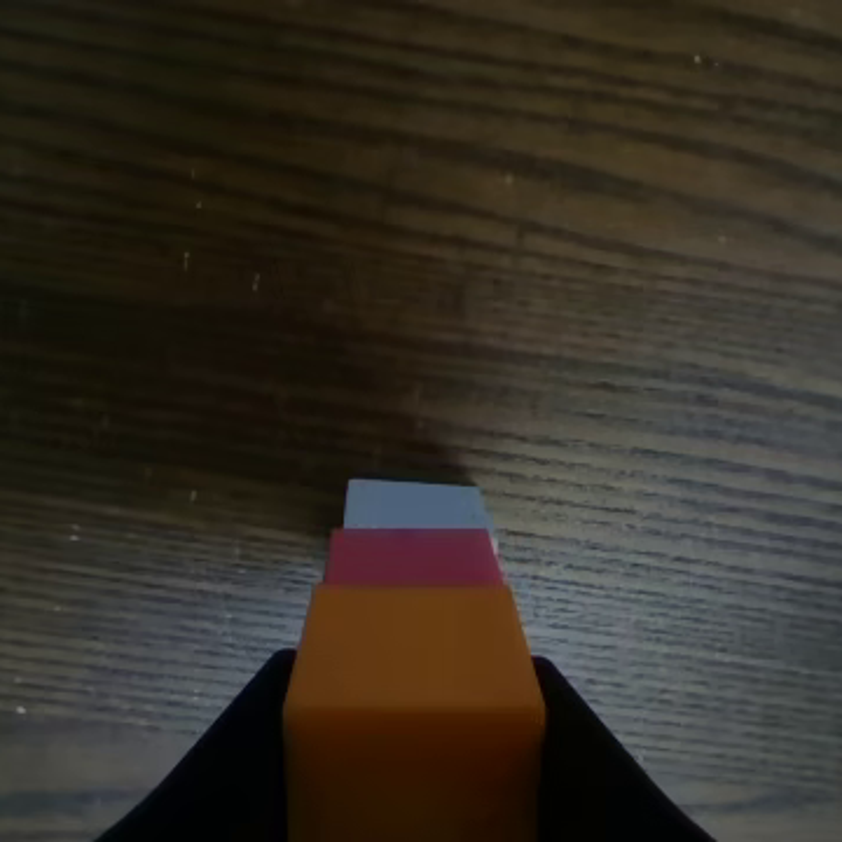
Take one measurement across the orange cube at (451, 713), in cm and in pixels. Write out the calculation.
Real span ≈ 2.6 cm
Edges: (284, 713), (543, 713)
Span in pixels = 543 - 284 = 259 px
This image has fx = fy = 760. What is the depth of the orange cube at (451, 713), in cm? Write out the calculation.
Distance from the camera = focal length * real span / span in pixels = 760 * 2.6 / 259 = 7.6 cm
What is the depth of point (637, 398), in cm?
14.7
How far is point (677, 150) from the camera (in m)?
0.137
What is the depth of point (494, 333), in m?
0.143
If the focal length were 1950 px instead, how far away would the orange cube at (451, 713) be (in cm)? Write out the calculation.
Distance from the camera = focal length * real span / span in pixels = 1950 * 2.6 / 259 = 19.6 cm
